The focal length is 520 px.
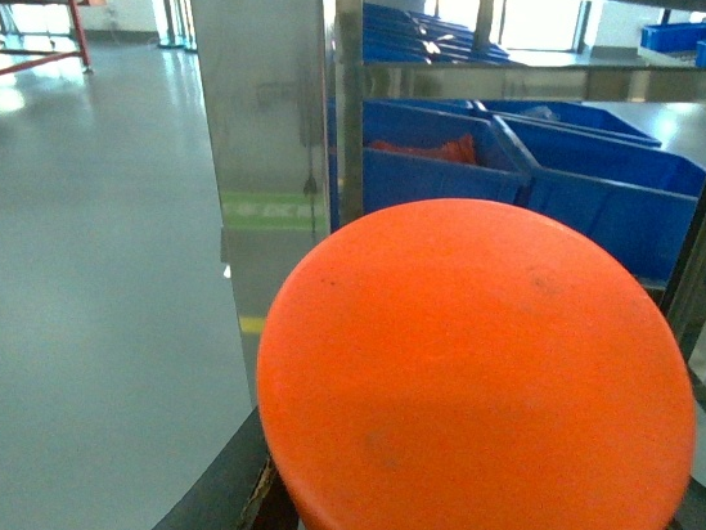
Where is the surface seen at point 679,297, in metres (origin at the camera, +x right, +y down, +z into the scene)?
(0.547, 0.055, 0.837)

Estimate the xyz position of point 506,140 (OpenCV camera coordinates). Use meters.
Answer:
(0.296, -0.241, 0.994)

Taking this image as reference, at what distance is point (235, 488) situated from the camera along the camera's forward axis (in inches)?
2.70

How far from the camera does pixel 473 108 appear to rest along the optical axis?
4.122 feet

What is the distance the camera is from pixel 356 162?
73.8cm

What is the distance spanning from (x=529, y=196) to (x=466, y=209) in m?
0.850

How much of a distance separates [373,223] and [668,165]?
131.8 centimetres

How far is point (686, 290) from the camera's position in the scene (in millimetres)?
824

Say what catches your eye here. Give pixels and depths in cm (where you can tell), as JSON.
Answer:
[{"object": "steel rack", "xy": [346, 86]}, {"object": "large orange disc", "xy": [475, 396], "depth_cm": 6.3}]

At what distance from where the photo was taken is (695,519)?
6.5 centimetres

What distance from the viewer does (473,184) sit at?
847mm

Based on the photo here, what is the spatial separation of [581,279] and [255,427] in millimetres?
51

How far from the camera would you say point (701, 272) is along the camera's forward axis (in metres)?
0.792

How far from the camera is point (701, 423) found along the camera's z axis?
0.978 metres
